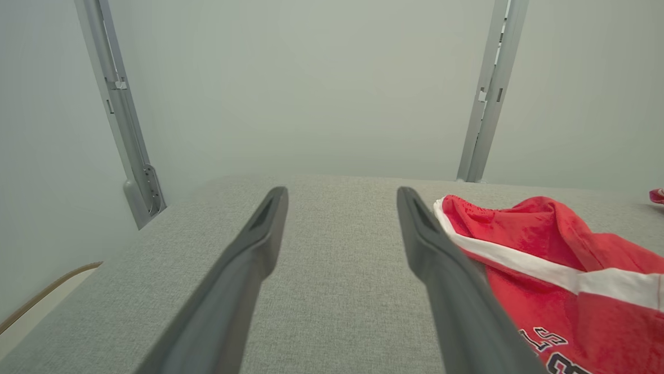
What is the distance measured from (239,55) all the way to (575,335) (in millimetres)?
807

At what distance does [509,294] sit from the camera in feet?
0.853

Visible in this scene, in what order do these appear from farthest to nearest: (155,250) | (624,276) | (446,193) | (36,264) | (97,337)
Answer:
(36,264), (446,193), (155,250), (97,337), (624,276)

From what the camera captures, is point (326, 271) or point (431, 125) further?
point (431, 125)

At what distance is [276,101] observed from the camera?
29.86 inches

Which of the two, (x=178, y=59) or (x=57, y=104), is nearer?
(x=57, y=104)

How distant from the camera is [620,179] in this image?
76.7cm

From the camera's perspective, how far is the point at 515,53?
0.655m

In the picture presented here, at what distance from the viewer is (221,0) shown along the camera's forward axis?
25.66 inches

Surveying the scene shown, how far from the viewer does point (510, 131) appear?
74.0 centimetres

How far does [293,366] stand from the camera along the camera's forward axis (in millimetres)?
215

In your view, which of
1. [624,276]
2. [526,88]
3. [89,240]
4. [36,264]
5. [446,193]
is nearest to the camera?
[624,276]

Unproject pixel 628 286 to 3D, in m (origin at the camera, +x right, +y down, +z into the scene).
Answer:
(0.211, 0.071, 0.186)

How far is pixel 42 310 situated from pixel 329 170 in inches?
28.05

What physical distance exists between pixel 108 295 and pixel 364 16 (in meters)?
0.712

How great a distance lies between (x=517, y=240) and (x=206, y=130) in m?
0.804

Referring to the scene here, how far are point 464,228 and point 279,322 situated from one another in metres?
0.241

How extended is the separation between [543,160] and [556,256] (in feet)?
2.126

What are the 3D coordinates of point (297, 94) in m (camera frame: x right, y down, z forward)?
(-0.093, -0.253, 0.746)

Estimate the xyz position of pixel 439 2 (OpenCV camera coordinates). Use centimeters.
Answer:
(24.9, -42.9, 62.1)

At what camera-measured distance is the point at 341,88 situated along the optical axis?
28.69 inches

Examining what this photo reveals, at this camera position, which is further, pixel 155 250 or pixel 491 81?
pixel 491 81

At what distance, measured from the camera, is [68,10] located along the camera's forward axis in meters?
0.536
